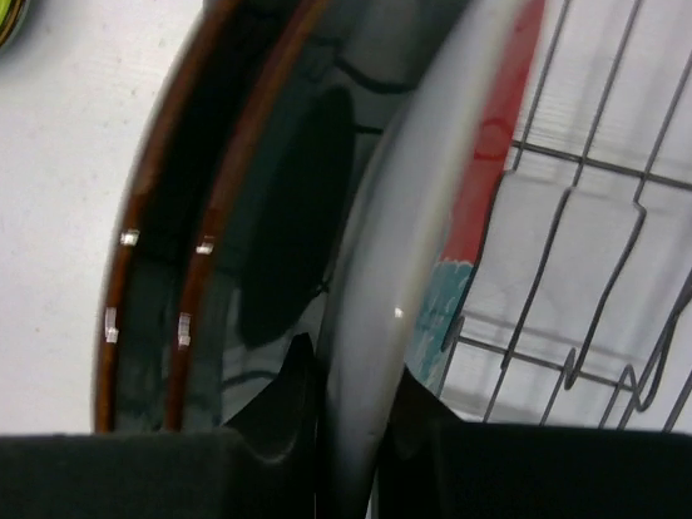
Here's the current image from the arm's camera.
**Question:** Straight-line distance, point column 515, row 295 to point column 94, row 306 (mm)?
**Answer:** around 281 mm

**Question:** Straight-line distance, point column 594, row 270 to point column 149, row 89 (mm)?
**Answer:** around 279 mm

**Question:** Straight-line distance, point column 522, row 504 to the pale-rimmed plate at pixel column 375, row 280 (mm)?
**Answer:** around 66 mm

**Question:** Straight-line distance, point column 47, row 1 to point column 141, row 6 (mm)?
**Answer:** around 63 mm

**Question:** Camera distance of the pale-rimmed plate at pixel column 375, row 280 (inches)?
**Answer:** around 3.8 in

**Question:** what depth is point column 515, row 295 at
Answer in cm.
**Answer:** around 28.1 cm

